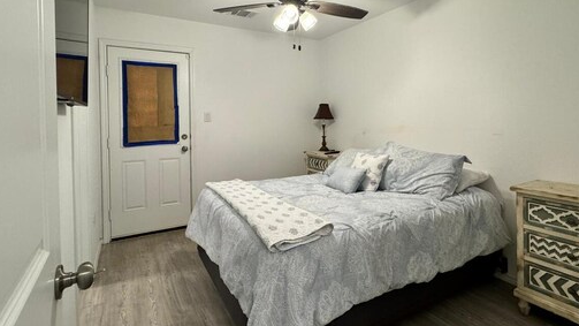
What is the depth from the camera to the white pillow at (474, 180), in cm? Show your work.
Edge pixels: (460, 177), (489, 177)
True size across the line of sight: about 24.7 cm
Apparent size = 489 - 460 = 29 px
Focal length: about 310 px
Distance = focal length * true size / apparent size = 310 * 24.7 / 29 = 264.0 cm
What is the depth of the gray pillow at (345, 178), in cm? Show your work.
Edge pixels: (325, 179), (364, 179)
True size across the line of sight: about 34.9 cm
Apparent size = 364 - 325 = 39 px
Distance = focal length * true size / apparent size = 310 * 34.9 / 39 = 277.4 cm
